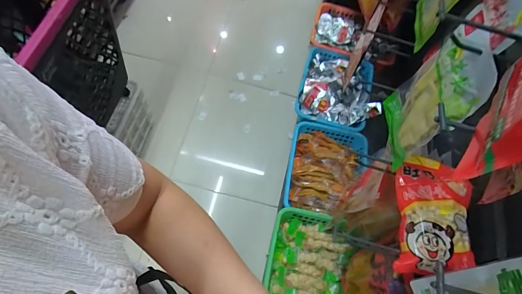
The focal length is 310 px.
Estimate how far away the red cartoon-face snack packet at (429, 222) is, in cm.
58.2
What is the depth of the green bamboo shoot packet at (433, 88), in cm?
52.8
